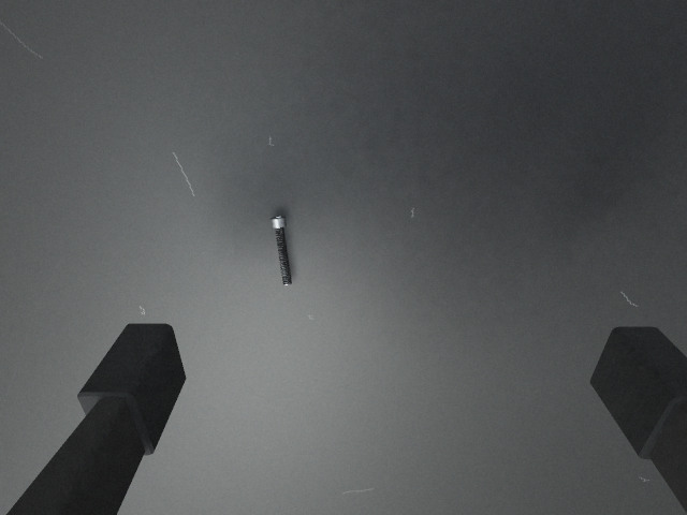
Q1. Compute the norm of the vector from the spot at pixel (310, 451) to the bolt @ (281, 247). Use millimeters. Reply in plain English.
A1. A string stretched from the spot at pixel (310, 451) to the bolt @ (281, 247) would measure 77 mm.

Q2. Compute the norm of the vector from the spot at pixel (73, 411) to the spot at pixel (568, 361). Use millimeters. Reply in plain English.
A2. A string stretched from the spot at pixel (73, 411) to the spot at pixel (568, 361) would measure 173 mm.

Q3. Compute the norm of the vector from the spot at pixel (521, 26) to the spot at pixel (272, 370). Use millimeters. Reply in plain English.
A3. A string stretched from the spot at pixel (521, 26) to the spot at pixel (272, 370) would measure 129 mm.

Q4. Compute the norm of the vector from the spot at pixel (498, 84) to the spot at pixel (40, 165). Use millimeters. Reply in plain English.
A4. A string stretched from the spot at pixel (498, 84) to the spot at pixel (40, 165) would measure 138 mm.

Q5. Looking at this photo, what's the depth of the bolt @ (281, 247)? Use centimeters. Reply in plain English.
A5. Measured from the camera, the bolt @ (281, 247) is 12.7 cm away.

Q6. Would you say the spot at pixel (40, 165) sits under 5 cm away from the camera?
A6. no

